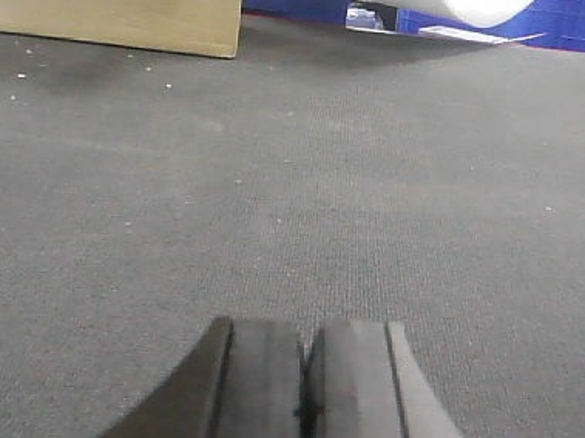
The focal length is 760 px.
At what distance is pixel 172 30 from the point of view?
3.139ft

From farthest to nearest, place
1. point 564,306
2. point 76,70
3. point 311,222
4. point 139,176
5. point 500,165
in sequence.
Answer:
point 76,70
point 500,165
point 139,176
point 311,222
point 564,306

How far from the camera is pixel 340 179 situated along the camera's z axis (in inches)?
23.99

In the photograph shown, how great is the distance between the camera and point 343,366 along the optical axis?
0.328ft

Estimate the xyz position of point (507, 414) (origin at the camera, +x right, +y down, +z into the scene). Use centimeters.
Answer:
(9.7, 8.8, 34.7)

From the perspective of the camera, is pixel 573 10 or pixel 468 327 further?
pixel 573 10

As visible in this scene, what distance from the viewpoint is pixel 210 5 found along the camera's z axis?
3.114 ft

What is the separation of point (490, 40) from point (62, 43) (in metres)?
0.799

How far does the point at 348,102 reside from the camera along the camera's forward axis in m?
0.837

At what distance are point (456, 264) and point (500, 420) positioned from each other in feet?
0.513

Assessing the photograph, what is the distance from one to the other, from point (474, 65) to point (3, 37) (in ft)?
2.101

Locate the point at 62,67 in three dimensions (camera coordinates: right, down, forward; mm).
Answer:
(-255, -169, 844)

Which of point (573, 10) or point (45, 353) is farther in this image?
point (573, 10)

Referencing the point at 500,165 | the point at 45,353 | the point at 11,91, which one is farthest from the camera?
the point at 11,91

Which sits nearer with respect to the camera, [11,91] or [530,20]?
[11,91]

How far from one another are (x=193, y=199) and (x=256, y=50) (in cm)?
54.5

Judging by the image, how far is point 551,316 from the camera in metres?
0.436

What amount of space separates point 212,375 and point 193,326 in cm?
28.7

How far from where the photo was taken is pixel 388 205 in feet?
1.857

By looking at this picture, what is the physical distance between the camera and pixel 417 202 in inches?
22.86

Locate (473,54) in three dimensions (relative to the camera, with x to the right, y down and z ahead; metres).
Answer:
(0.279, -0.255, 1.179)

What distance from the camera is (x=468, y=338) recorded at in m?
0.403

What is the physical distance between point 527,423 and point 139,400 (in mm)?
170
